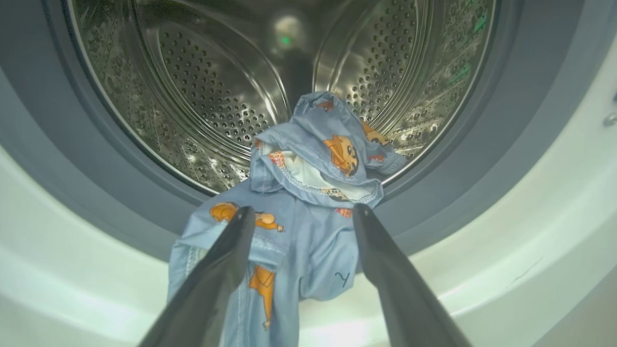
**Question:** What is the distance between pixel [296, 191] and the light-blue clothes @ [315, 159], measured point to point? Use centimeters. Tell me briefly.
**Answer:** Pixel [296, 191] and the light-blue clothes @ [315, 159] sit about 3.3 centimeters from each other.

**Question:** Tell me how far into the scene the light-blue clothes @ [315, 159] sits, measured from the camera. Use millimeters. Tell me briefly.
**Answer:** Looking through the camera, the light-blue clothes @ [315, 159] is about 206 millimeters away.

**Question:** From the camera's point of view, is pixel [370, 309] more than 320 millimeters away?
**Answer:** Nope

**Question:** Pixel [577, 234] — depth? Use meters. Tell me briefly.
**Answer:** Measured from the camera, pixel [577, 234] is 0.164 meters away.

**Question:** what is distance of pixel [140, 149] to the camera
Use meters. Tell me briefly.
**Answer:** Seen from the camera, pixel [140, 149] lies at a depth of 0.202 meters.

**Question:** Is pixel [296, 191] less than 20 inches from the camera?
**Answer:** Yep

